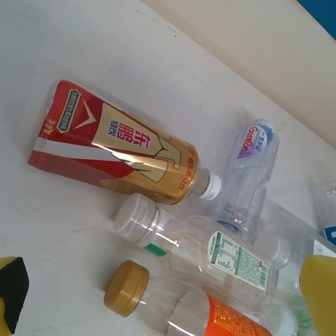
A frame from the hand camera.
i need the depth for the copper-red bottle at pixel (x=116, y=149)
~21.2 centimetres.

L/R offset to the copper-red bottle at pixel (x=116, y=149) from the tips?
Left: 3.4 centimetres.

